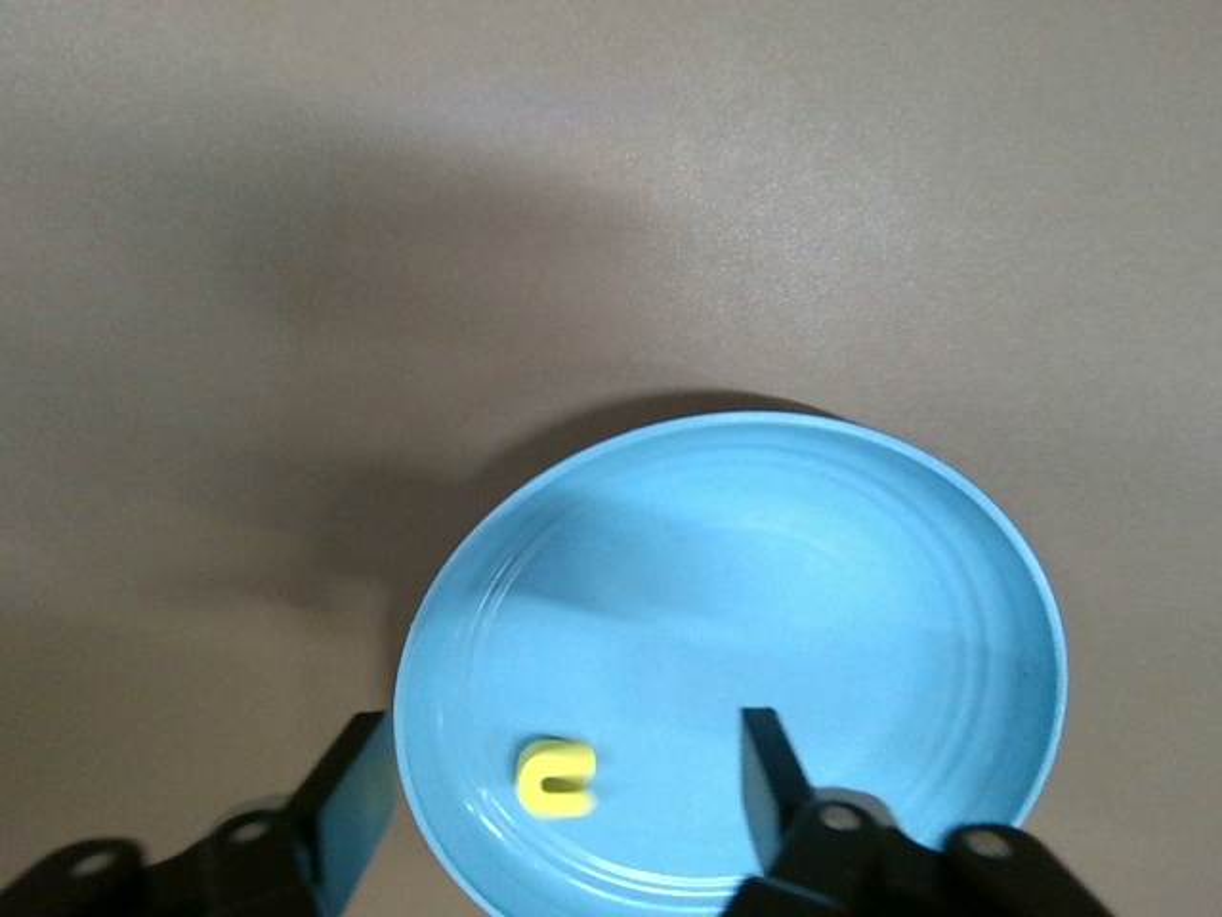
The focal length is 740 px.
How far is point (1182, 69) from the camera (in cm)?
18.7
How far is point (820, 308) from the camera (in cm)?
20.2
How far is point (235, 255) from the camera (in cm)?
19.2
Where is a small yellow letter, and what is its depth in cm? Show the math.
Pixel: (554, 774)
Endpoints: (516, 778), (592, 778)
Span in pixels = 592 - 516 = 76 px
Actual span ≈ 2.4 cm
Depth = focal length · actual span / span in pixels = 740 · 2.4 / 76 = 23.4 cm
